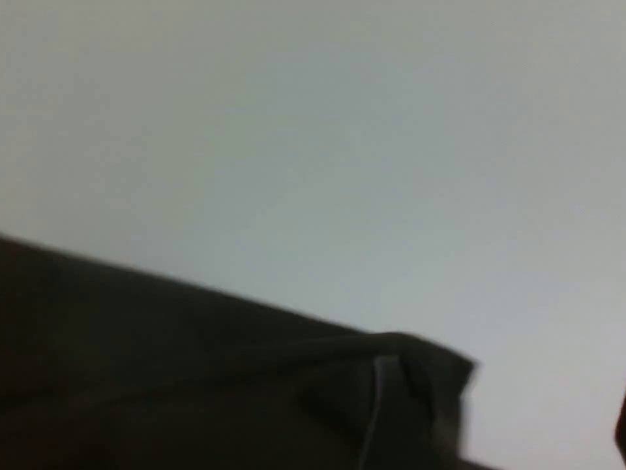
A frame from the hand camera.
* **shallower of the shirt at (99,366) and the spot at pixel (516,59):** the shirt at (99,366)
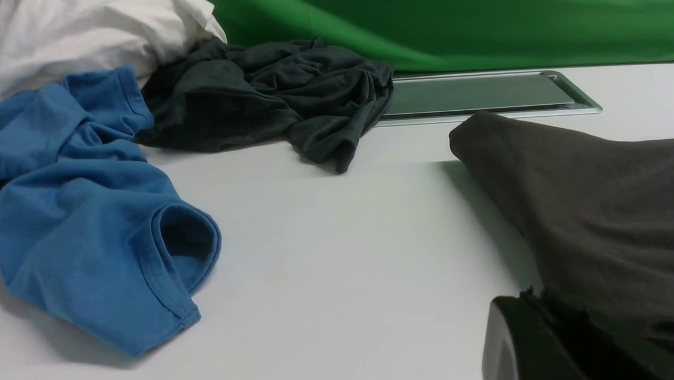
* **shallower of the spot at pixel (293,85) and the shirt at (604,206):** the shirt at (604,206)
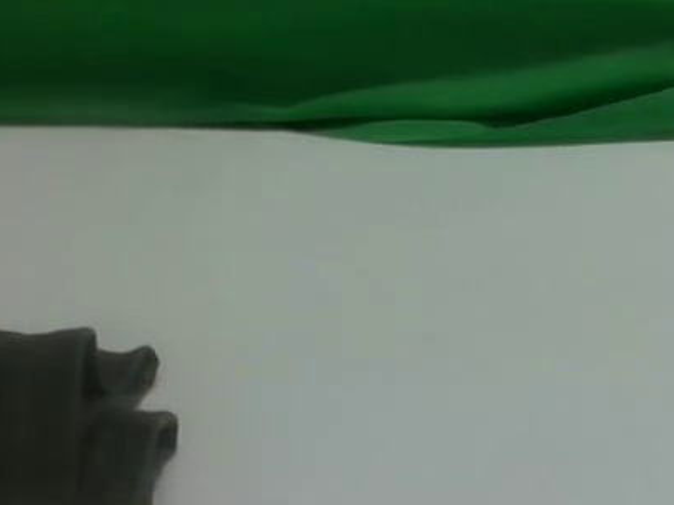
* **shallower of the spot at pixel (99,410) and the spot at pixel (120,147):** the spot at pixel (99,410)
